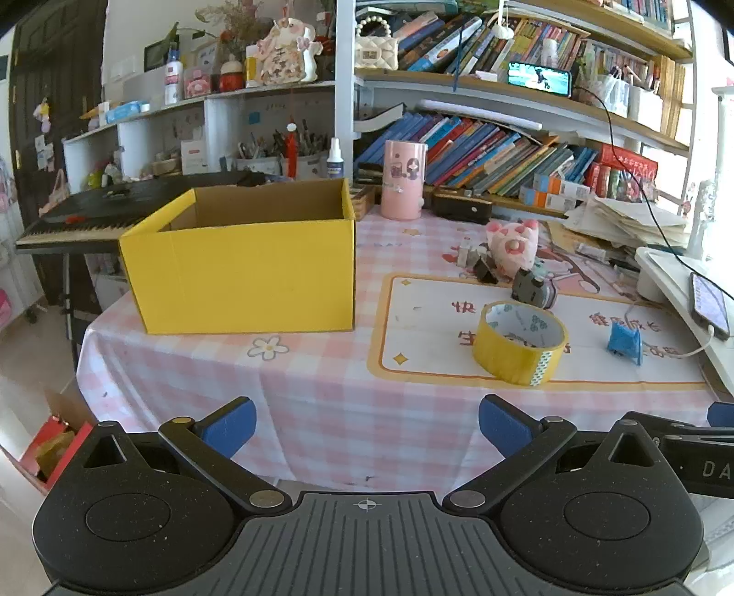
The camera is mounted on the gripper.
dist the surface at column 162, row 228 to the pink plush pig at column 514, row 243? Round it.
about 0.46 m
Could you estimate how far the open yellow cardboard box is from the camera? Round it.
about 0.30 m
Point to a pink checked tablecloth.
column 320, row 381
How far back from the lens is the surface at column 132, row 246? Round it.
about 0.27 m
